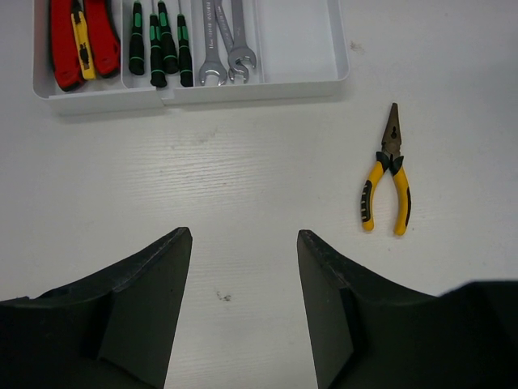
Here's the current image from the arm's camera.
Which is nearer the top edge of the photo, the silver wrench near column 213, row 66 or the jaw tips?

the silver wrench near column 213, row 66

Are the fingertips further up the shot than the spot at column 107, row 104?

no

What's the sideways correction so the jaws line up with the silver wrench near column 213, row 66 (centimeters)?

left 4.8 cm

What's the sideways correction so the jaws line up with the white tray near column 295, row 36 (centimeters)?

right 5.5 cm

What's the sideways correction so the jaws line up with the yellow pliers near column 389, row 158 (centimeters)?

right 16.3 cm

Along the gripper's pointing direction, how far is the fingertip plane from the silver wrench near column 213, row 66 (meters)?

0.290 m

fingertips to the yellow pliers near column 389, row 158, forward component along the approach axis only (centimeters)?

19.4 cm

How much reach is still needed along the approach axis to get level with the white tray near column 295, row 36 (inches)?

13.3 in

